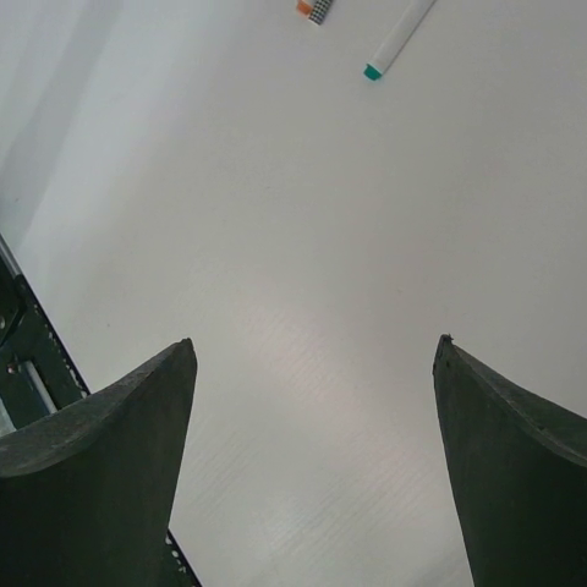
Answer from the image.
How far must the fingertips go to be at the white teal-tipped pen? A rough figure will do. Around 27 centimetres to the white teal-tipped pen.
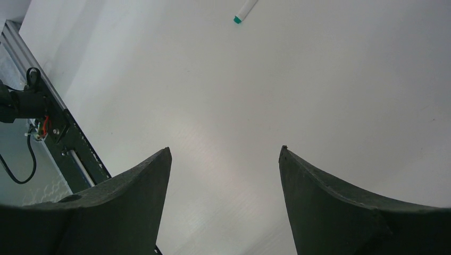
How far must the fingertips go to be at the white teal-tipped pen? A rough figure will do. Around 27 centimetres to the white teal-tipped pen.
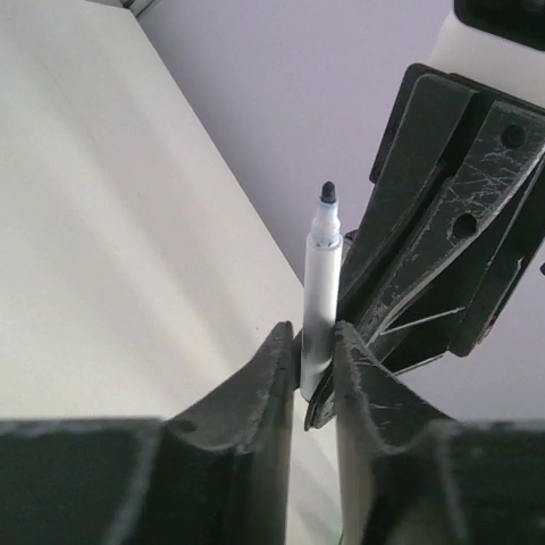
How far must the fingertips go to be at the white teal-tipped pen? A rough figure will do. Around 4 centimetres to the white teal-tipped pen.
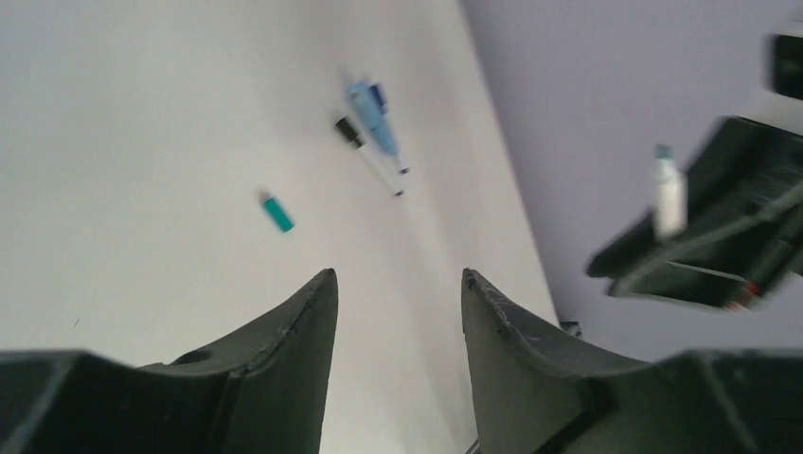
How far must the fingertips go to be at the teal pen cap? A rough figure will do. Around 23 centimetres to the teal pen cap.
